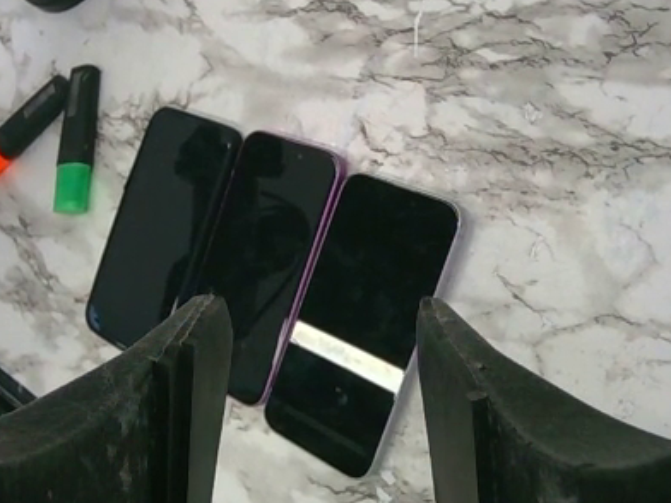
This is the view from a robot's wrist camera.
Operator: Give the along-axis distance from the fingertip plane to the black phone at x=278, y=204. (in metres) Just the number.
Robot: 0.17
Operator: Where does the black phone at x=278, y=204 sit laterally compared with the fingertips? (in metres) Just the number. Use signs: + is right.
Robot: -0.03
